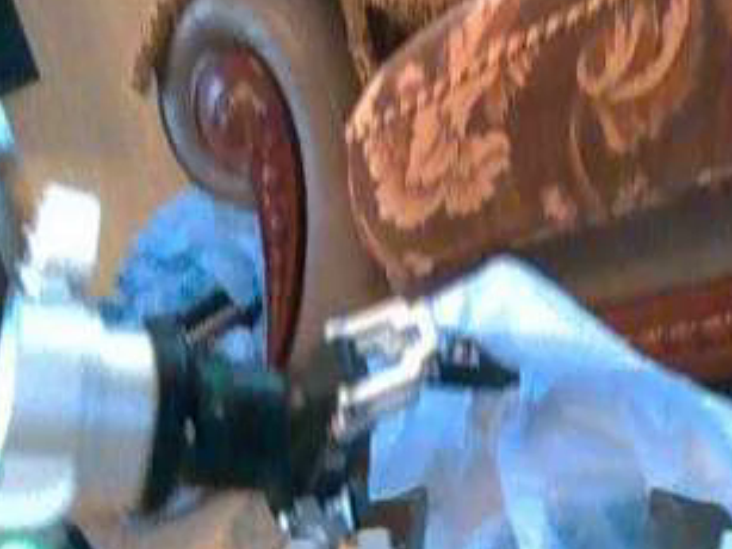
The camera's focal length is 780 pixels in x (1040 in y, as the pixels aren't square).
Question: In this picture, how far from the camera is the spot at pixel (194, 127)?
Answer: Roughly 114.7 cm.

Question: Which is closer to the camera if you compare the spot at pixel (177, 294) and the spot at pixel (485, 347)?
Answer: The spot at pixel (485, 347).

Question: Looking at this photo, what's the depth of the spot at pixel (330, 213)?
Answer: Roughly 108.1 cm.

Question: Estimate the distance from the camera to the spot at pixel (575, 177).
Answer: Roughly 80.4 cm.

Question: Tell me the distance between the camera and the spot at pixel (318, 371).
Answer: Roughly 40.8 cm.

